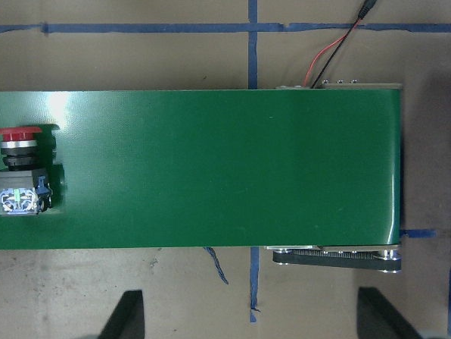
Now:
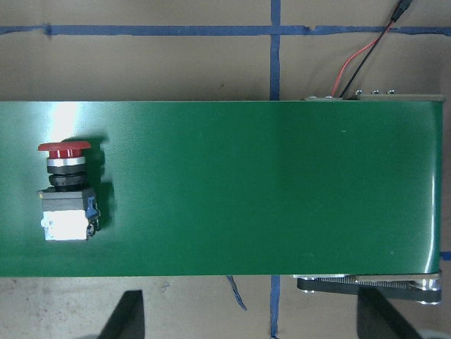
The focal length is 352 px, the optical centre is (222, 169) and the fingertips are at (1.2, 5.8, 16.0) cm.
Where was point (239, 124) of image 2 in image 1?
[215, 111]
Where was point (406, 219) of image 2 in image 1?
[369, 196]
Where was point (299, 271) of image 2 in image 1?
[270, 241]
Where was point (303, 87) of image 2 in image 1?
[279, 79]
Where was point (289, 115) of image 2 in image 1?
[260, 103]
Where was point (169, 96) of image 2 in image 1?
[155, 87]
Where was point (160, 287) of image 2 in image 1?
[148, 263]
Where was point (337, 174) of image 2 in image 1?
[305, 155]
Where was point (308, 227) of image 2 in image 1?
[278, 203]
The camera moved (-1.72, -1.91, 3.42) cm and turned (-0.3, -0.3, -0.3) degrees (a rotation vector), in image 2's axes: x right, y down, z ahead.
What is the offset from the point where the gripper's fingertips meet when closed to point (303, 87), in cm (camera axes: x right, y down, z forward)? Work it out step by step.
Same point in image 1: (279, 79)
Lens distortion: small
Without the rotation = (279, 79) rotated by (0.3, 0.3, 0.3) degrees = (281, 77)
Parallax in x = 281 - 303 = -22 px
Pixels from centre = 281 - 222 = 59 px
Depth = (focal length × move right - pixels from centre × move ahead) / parallax = (352 × (-1.72) - 59 × 3.42) / (-22) = (-605.44 - 201.78) / (-22) = -807.22 / (-22) = 36.7 cm
Right of the camera = (x - centre x) × depth / focal length = (303 - 222) × 36.7 / 352 = 8.4 cm
Down from the camera = (y - centre y) × depth / focal length = (87 - 169) × 36.7 / 352 = -8.5 cm
From the fingertips = (right, down, depth) - fingertips = (8.4, -8.5, 36.7) - (1.2, 5.8, 16.0) = (7.2, -14.3, 20.7) cm
Is that point where the fingertips would close? no
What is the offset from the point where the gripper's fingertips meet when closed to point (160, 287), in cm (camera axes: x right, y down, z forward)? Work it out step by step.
Same point in image 1: (148, 263)
Lens distortion: small
Without the rotation = (148, 263) rotated by (0.3, 0.3, 0.3) degrees = (150, 261)
Parallax in y = 261 - 287 = -26 px
Pixels from centre = 261 - 169 = 92 px
Depth = (focal length × move down - pixels from centre × move ahead) / parallax = (352 × (-1.91) - 92 × 3.42) / (-26) = (-672.32 - 314.64) / (-26) = -986.96 / (-26) = 38.0 cm
Right of the camera = (x - centre x) × depth / focal length = (160 - 222) × 38.0 / 352 = -6.7 cm
Down from the camera = (y - centre y) × depth / focal length = (287 - 169) × 38.0 / 352 = 12.7 cm
From the fingertips = (right, down, depth) - fingertips = (-6.7, 12.7, 38.0) - (1.2, 5.8, 16.0) = (-7.9, 6.9, 22.0) cm
Is that point where the fingertips would close? no
